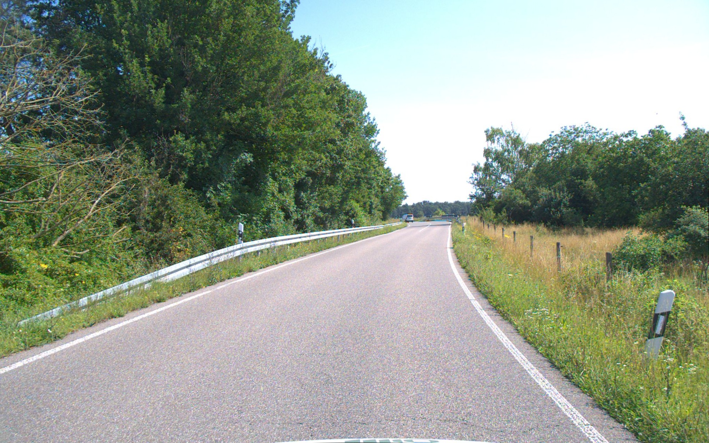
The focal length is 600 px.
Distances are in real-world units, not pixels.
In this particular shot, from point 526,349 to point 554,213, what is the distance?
208 feet

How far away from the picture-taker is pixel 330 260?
2049 cm

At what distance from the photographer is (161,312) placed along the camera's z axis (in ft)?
30.9

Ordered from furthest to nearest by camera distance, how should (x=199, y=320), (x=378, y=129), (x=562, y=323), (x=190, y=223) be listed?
(x=378, y=129) > (x=190, y=223) > (x=199, y=320) > (x=562, y=323)

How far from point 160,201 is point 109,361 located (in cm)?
1332

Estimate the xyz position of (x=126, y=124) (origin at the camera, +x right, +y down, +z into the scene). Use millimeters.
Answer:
(-8299, -3150, 21176)

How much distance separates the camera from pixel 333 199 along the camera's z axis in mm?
44191

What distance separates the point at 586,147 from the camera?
7528cm

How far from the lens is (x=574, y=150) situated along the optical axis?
248 feet

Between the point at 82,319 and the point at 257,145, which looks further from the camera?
the point at 257,145

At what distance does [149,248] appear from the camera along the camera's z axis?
17771 millimetres

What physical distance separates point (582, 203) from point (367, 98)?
114 ft

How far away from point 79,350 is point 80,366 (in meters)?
0.92

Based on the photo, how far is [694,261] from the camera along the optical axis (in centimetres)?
2157

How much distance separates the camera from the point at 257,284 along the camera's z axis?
43.3 ft

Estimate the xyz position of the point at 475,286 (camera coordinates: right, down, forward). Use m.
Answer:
(2.55, 1.46, 13.28)

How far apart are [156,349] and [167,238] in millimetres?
11541

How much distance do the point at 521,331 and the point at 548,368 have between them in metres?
1.96

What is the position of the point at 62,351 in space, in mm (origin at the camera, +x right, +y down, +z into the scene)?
(-3362, 1440, 6744)

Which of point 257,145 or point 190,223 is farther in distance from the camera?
point 257,145

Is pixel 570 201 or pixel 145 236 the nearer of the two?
pixel 145 236

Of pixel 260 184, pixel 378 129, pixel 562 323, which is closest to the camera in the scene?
pixel 562 323

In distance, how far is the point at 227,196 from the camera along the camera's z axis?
70.8 feet
